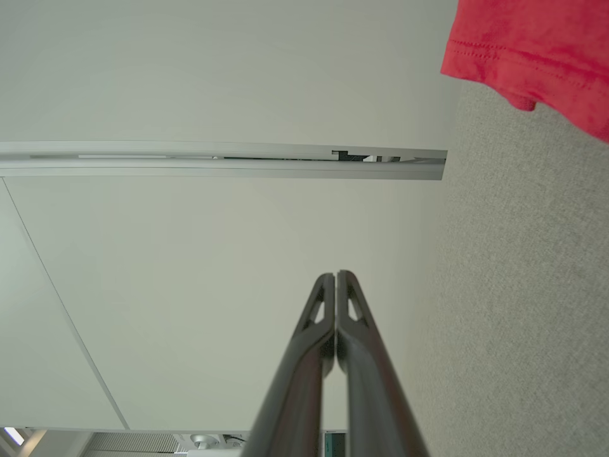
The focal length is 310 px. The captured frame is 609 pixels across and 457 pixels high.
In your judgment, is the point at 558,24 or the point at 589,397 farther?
the point at 589,397

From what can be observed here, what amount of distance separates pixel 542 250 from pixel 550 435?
0.11 m

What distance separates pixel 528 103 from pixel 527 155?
81 mm

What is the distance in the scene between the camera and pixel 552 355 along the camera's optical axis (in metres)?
0.17

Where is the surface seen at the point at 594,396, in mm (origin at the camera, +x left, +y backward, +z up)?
(-142, -137, -83)

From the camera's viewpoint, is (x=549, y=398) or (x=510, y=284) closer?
(x=549, y=398)

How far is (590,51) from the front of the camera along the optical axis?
9.7 centimetres

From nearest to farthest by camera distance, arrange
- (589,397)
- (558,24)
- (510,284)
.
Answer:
(558,24)
(589,397)
(510,284)

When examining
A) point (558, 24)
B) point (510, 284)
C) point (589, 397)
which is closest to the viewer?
point (558, 24)

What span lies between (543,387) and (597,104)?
0.17 meters

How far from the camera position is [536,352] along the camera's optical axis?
0.18 meters

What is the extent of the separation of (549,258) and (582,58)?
11.8cm

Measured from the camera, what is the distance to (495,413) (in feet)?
0.75

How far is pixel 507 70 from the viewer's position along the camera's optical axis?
134mm

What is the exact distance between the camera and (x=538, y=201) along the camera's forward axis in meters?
0.19

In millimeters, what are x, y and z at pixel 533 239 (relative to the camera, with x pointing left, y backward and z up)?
(-149, -191, -7)

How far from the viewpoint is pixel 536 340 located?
7.16 inches

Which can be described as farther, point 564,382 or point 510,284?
point 510,284

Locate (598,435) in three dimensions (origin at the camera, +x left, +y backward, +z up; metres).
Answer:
(-0.141, -0.132, -0.100)

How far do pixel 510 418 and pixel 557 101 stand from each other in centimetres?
21.4

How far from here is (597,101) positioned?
0.10m

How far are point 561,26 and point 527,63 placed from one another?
1.8 cm

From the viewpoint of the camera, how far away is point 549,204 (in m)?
0.18
